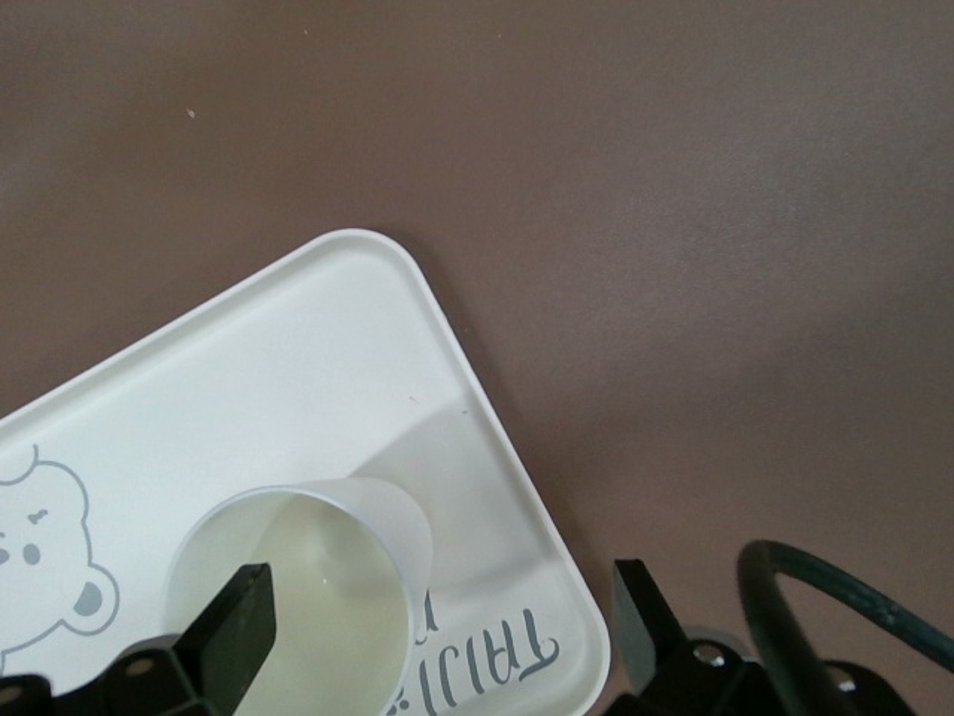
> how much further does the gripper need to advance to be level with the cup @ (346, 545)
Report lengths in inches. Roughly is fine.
3 in
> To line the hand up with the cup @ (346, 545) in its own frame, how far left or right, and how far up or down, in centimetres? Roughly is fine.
5 cm to the left, then 3 cm down
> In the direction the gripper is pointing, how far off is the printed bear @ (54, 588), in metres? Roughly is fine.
0.09 m
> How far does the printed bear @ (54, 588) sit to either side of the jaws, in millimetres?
184 mm to the left
